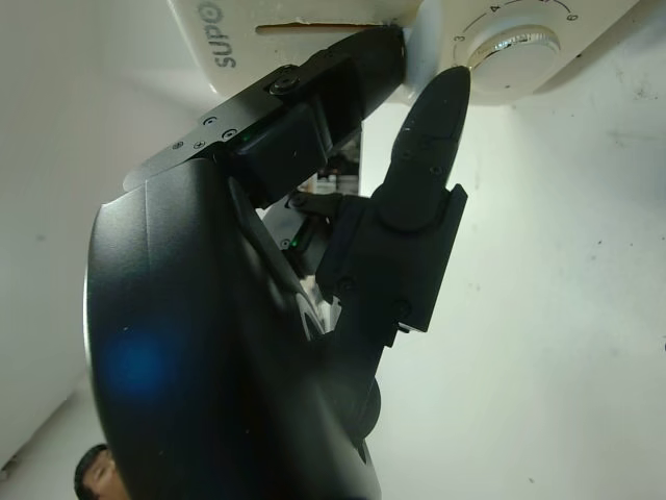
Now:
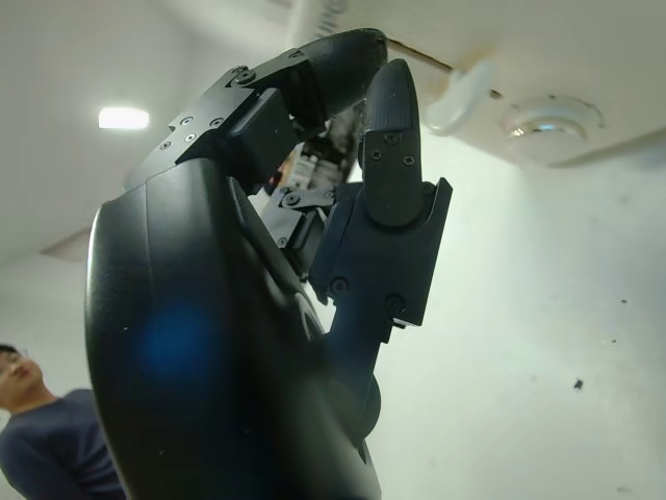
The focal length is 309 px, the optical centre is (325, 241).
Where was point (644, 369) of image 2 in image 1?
out of view
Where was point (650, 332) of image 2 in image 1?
out of view
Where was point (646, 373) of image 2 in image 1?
out of view
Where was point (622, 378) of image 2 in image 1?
out of view
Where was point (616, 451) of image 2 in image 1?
out of view
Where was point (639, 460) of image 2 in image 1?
out of view
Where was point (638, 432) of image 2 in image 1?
out of view
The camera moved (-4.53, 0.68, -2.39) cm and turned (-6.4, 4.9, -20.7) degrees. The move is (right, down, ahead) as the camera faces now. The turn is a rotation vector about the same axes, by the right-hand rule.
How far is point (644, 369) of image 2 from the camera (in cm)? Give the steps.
Match in image 1: out of view, so can't triangulate
Depth ≈ 10.4 cm
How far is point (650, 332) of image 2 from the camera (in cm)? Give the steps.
Match in image 1: out of view, so can't triangulate
Depth ≈ 10.5 cm
